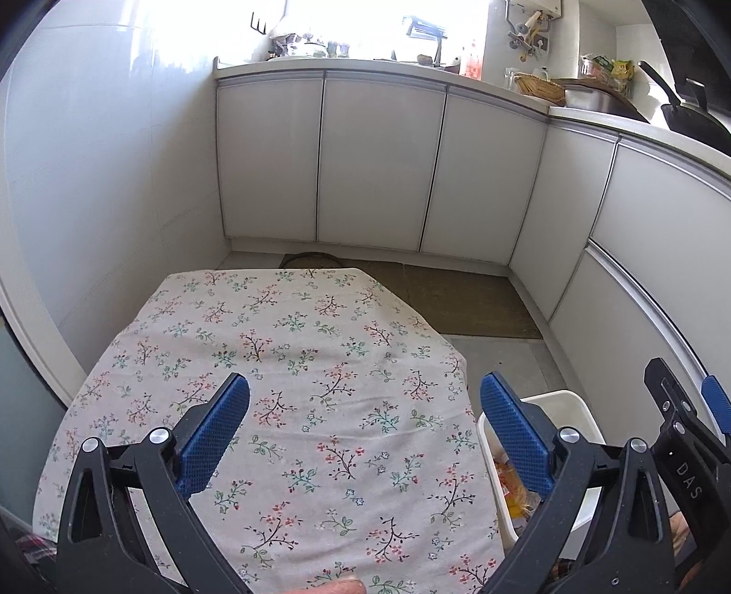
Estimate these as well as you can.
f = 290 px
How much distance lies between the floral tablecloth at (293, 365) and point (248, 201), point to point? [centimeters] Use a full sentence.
In the real scene, the floral tablecloth at (293, 365) and point (248, 201) are separated by 81.9 centimetres, point to point.
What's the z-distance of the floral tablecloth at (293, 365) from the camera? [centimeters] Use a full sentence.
As far as I can tell, the floral tablecloth at (293, 365) is 39.0 centimetres from the camera.
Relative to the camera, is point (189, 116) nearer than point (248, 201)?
yes
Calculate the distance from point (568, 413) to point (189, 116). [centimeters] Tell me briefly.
The distance from point (568, 413) to point (189, 116) is 120.3 centimetres.
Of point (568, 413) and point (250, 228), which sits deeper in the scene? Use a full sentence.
In this photo, of point (568, 413) and point (250, 228), the more distant one is point (250, 228).
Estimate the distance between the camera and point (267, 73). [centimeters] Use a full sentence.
From the viewpoint of this photo, point (267, 73) is 69.2 centimetres away.
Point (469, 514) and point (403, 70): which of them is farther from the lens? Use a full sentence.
In this photo, of point (469, 514) and point (403, 70), the more distant one is point (403, 70).
